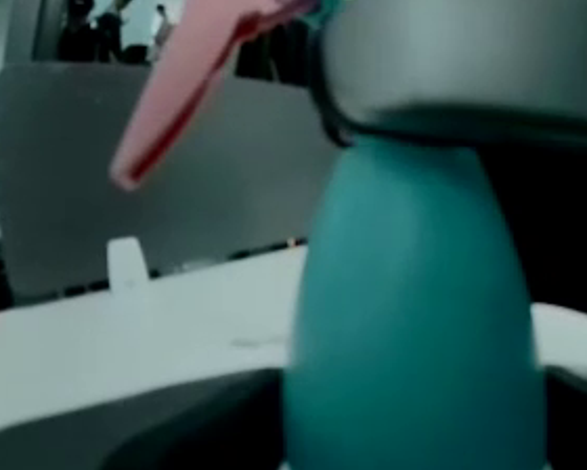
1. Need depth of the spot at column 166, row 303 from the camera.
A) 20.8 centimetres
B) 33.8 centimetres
B
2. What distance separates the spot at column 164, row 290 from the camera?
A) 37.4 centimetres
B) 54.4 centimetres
A
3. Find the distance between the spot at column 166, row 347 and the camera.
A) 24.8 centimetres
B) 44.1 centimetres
A
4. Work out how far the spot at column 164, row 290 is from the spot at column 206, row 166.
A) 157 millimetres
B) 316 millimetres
A
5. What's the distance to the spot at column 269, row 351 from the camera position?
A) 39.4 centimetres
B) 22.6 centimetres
B
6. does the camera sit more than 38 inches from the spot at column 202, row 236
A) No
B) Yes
A
